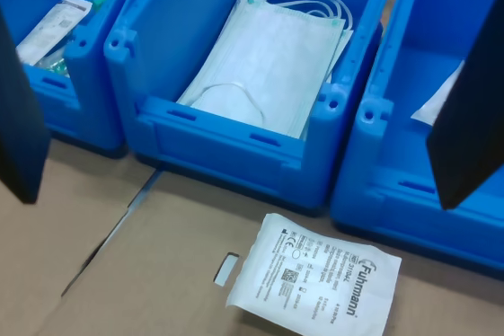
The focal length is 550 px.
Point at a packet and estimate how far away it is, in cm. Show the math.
Pixel: (317, 284)
Opposite edges: (248, 254), (389, 313)
Size in pixels = √((389 - 248)² + (313 - 254)²) = 153 px
Real size ≈ 8.5 cm
Distance from the camera = focal length · real size / size in pixels = 550 · 8.5 / 153 = 30.6 cm
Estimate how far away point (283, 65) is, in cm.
45.9
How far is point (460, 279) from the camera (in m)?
0.36
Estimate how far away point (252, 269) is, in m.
0.32
